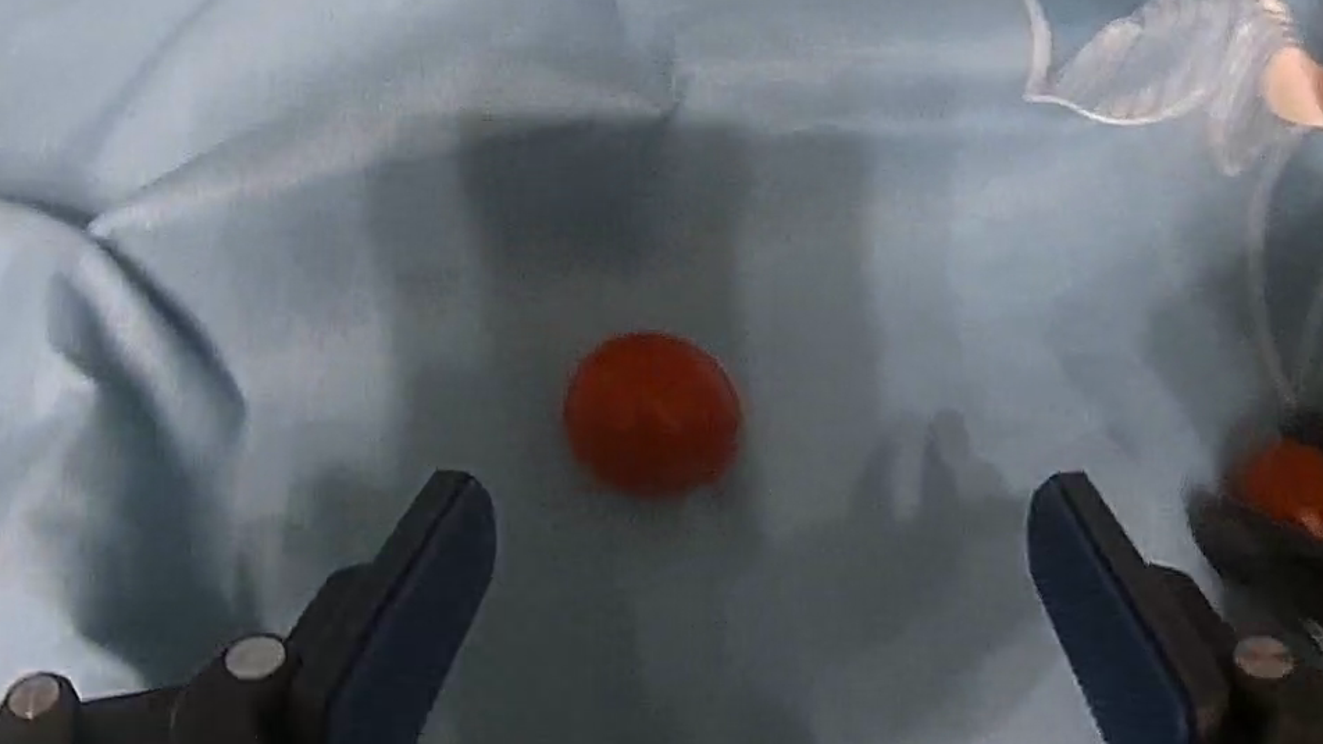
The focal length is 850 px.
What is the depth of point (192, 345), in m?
0.124
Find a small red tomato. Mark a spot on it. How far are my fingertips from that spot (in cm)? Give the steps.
Where the fingertips would meet: pixel (772, 484), depth ≈ 13.1 cm
Small red tomato: pixel (651, 410), depth ≈ 13.1 cm
Forward = object depth - fingertip depth = 13.1 - 13.1 = 0.0 cm
Right of the fingertips ≈ -1.9 cm
Down from the fingertips ≈ -1.2 cm
Straight-line distance = sqrt(forward^2 + right^2 + down^2) = sqrt(0.0^2 + (-1.9)^2 + (-1.2)^2) = 2.2 cm
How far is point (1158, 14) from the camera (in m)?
0.193
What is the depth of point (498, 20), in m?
0.150
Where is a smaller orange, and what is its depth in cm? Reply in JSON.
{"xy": [1293, 480], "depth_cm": 15.2}
